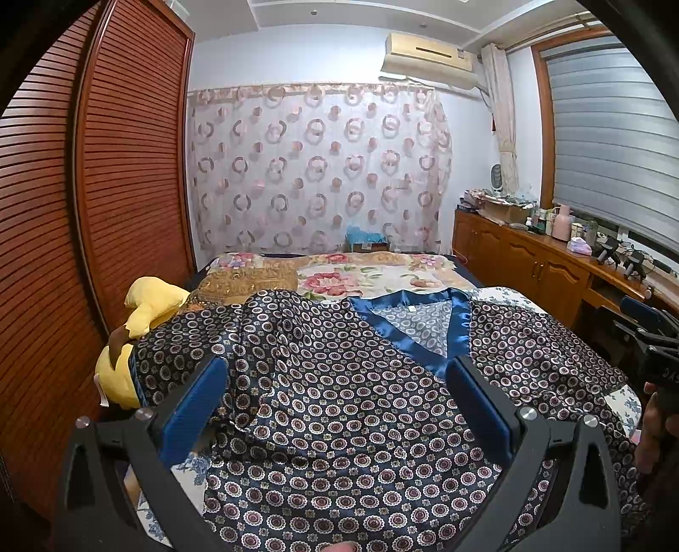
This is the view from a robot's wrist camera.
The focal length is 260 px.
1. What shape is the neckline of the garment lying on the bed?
A V shape
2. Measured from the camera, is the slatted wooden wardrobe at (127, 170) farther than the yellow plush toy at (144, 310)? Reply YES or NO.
YES
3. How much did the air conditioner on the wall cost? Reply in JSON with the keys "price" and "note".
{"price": null, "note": "The photo doesn't show what the air conditioner cost, so I can't tell."}
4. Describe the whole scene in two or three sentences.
This is a bedroom where a dark patterned garment with blue satin trim is spread out on a bed with floral bedding. Slatted reddish-brown doors stand on the left, with something soft and yellow beside the bed, and a wooden cabinet with a cluttered top runs under a window on the right. A patterned curtain hangs on the back wall, with an air conditioner up to its right, and the gripper's two jaws reach in from the bottom.
